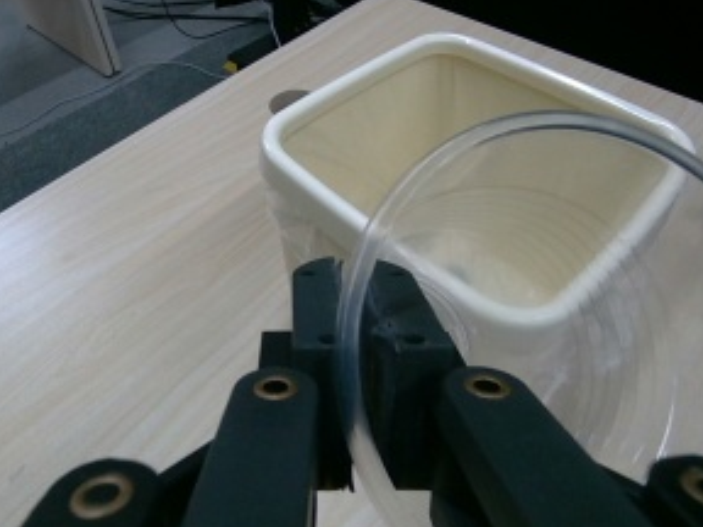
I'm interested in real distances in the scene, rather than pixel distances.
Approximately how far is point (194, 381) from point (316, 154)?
0.162 metres

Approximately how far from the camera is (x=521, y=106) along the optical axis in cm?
30.9

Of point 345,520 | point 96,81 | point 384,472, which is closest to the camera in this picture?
point 384,472

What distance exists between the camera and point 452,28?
2.004 feet

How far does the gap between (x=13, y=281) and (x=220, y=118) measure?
235 mm

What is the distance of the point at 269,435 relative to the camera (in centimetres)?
6.3

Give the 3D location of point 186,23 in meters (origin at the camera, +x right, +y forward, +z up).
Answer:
(-0.607, 1.906, 0.885)

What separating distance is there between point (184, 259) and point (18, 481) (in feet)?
0.582

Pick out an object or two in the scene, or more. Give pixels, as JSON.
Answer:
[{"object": "clear plastic bowl", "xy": [572, 342]}]

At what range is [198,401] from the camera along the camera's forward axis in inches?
12.64

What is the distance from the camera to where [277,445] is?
0.061 m

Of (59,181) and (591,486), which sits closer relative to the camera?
(591,486)

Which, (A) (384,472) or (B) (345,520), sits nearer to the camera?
(A) (384,472)

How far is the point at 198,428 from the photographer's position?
1.020 ft

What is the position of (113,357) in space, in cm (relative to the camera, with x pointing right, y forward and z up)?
(-15.7, 33.7, -6.2)

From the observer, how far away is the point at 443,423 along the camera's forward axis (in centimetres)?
7.4

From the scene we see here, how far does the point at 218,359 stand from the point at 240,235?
109mm

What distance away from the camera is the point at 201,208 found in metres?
0.424
